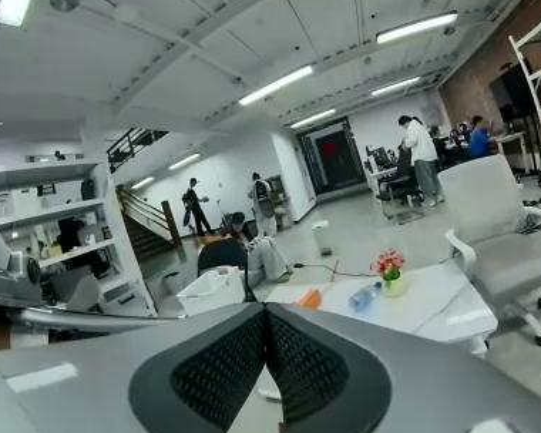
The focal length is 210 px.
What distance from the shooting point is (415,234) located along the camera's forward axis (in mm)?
2321

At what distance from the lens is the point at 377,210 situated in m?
3.92

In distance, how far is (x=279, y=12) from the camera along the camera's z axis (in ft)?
5.75

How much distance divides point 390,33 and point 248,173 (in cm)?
389.2

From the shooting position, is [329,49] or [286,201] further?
[286,201]

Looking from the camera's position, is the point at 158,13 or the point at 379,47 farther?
the point at 379,47

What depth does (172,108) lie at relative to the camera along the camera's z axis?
10.587 ft

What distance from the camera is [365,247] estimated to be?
98.88 inches

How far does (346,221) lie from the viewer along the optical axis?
3.90 metres

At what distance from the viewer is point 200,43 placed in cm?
167.7

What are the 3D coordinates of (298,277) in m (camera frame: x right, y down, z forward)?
(0.307, 0.675, 2.357)

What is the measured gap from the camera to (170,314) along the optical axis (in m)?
2.24

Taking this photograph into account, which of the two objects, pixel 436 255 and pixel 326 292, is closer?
pixel 326 292

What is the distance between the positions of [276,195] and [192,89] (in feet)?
9.50

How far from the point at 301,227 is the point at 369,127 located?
3.27 metres

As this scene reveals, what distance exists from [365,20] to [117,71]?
3.27 metres

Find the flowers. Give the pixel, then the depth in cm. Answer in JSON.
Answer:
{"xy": [387, 265], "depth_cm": 80.6}

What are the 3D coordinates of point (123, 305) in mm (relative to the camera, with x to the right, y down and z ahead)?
(-1404, 883, 1769)
